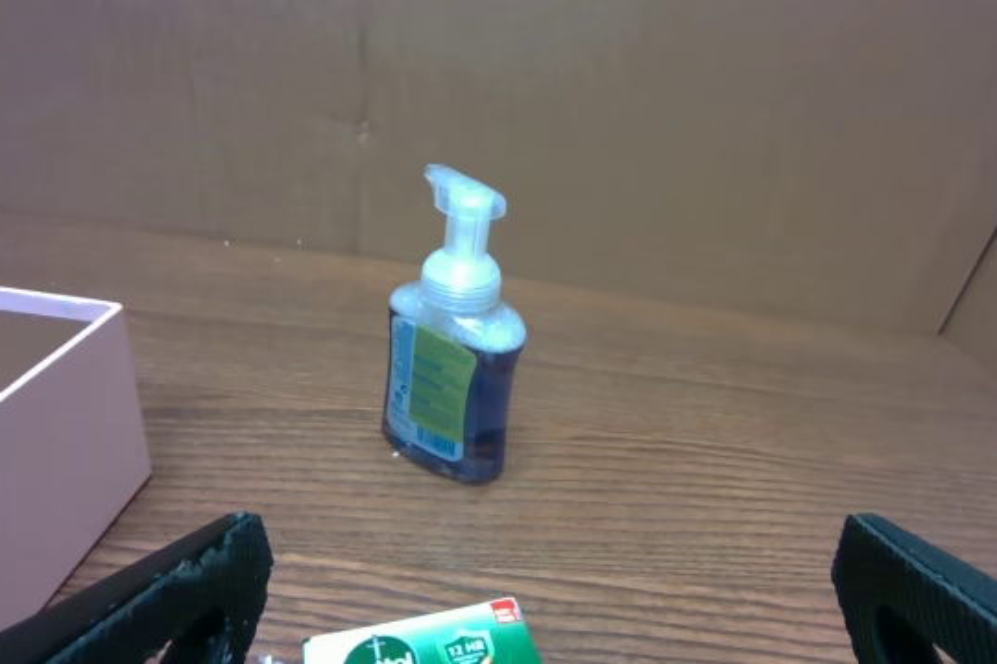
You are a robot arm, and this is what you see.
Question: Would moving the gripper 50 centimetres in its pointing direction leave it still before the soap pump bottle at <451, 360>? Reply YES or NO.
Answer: NO.

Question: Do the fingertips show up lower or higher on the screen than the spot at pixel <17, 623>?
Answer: Higher.

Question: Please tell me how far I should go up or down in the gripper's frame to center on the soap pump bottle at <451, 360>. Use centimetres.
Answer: Down by 7.5 centimetres.

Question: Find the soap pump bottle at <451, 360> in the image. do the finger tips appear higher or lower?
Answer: Lower.

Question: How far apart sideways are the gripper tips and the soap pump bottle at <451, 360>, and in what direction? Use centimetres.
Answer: Left by 5.0 centimetres.

